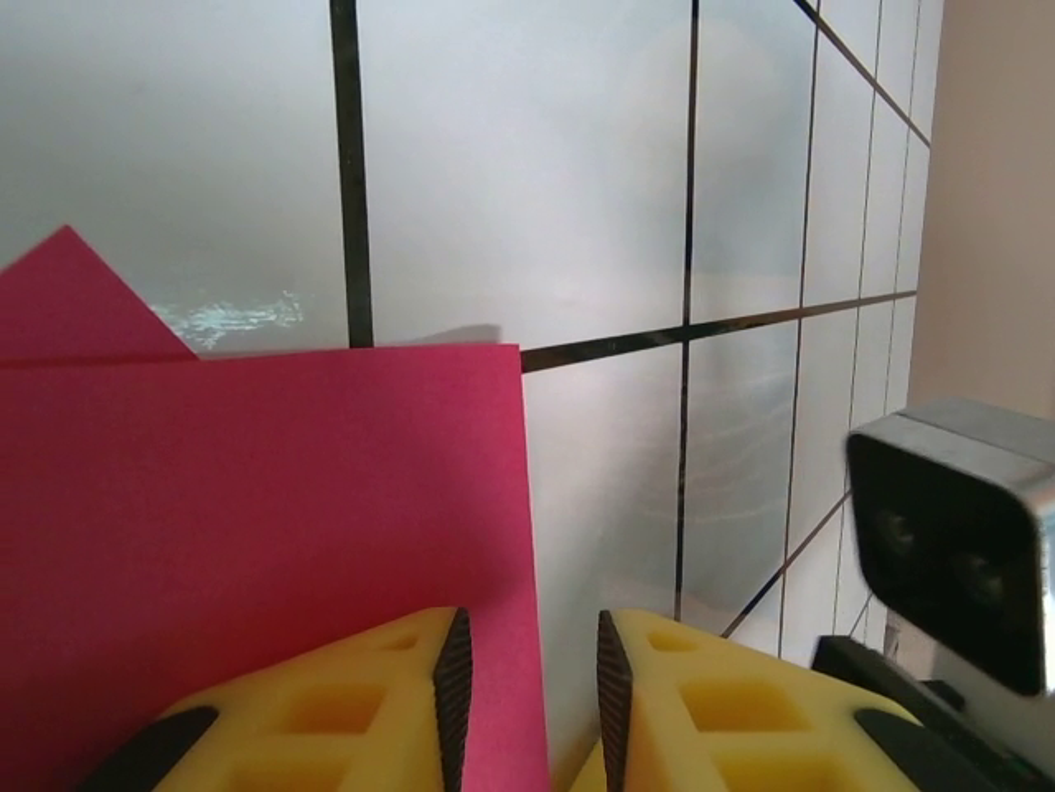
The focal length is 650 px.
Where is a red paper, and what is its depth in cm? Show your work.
Position in the image: (68, 312)
Edge pixels: (92, 252), (96, 361)
Size in pixels = sqrt((96 - 92)^2 + (361 - 252)^2) = 109 px
Physical size: about 1.0 cm
Distance = focal length * physical size / size in pixels = 650 * 1.0 / 109 = 6.0 cm
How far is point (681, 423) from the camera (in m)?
0.17
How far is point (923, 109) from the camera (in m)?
0.42
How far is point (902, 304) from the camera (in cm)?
42.3
